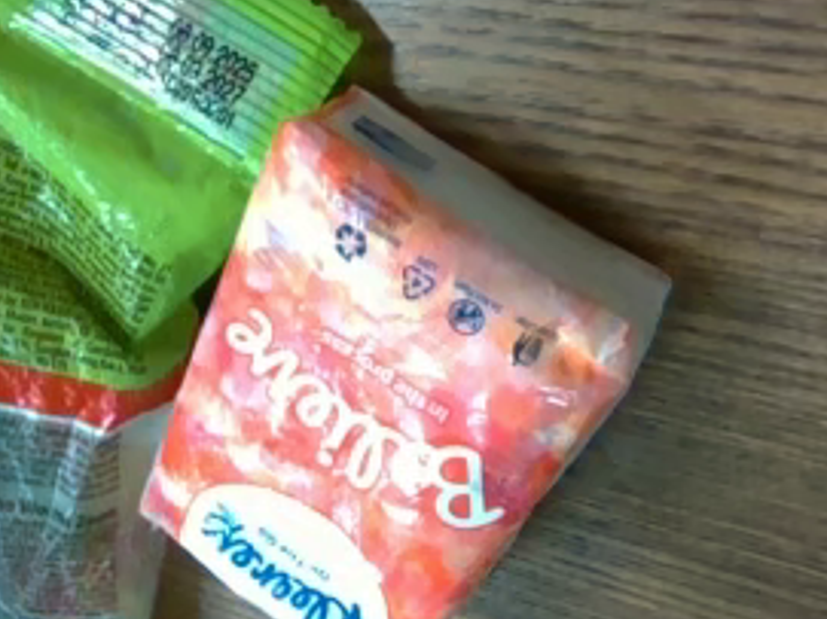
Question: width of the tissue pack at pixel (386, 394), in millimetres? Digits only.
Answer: 52

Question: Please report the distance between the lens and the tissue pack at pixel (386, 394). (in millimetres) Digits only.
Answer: 130

